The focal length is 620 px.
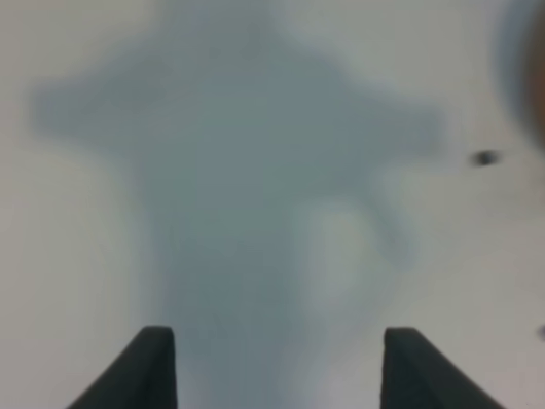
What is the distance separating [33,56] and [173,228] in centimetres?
11.5

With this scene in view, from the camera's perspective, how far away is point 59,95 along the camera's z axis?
0.311 m

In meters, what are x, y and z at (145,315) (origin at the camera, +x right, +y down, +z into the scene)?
(-0.060, 0.052, 0.295)

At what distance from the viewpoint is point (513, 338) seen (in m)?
0.272

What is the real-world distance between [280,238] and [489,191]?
0.095m

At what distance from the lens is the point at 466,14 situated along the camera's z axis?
0.280 metres

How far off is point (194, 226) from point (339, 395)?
100mm

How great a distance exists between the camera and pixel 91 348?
0.298 metres

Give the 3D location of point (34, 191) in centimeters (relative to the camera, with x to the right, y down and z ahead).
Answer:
(-11.8, -0.6, 31.0)

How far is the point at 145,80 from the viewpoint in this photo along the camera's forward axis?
0.304 meters

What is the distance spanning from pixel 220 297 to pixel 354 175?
84mm

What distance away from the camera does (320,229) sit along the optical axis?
287mm

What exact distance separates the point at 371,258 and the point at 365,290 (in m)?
0.014

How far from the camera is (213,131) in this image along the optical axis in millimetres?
297

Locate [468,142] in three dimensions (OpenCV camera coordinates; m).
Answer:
(0.086, -0.028, 0.278)

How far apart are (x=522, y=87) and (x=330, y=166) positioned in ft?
0.293

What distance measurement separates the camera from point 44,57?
314 millimetres

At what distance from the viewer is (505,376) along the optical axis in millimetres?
271
